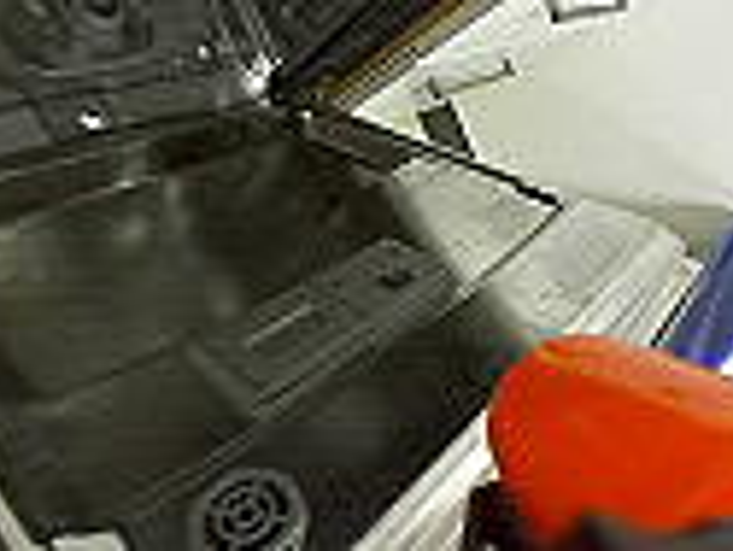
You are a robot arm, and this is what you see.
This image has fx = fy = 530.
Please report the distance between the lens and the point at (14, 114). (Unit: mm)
658 mm
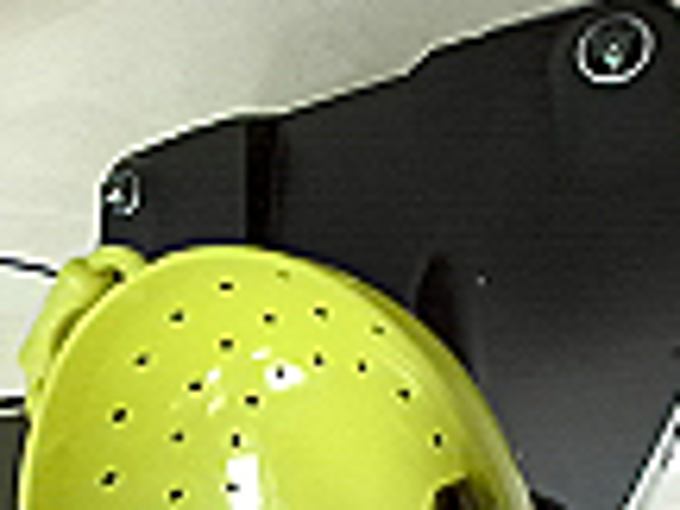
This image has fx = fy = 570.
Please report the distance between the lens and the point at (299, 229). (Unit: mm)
605 mm
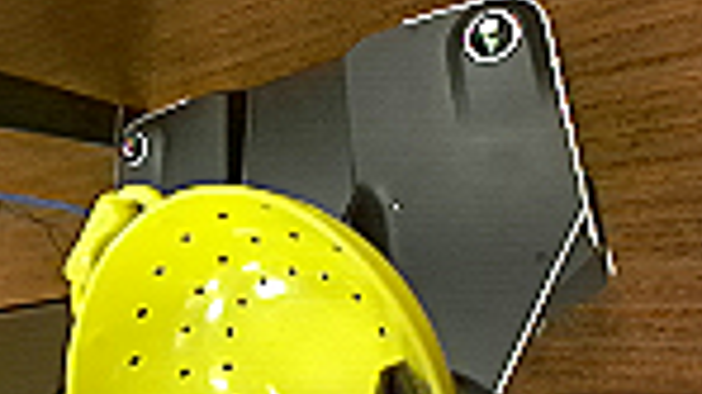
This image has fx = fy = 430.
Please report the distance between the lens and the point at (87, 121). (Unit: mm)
944 mm
